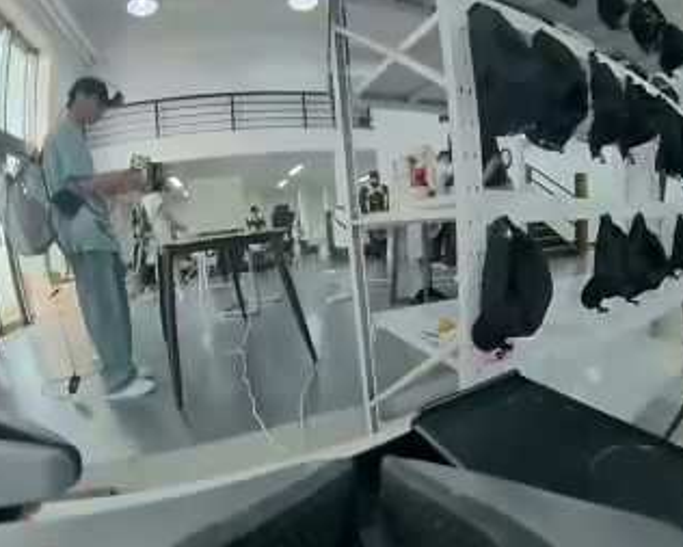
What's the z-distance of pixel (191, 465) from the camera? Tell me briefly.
Approximately 101.3 centimetres.

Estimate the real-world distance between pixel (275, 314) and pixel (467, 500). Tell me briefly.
It's about 272.2 centimetres.

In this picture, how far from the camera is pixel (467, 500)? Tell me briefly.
Somewhere near 6.7 centimetres.

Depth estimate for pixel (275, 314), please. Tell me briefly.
Roughly 270.9 centimetres.

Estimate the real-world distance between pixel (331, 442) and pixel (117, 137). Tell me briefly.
That's roughly 600.8 centimetres.

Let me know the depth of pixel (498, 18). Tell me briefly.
The depth is 48.1 centimetres.

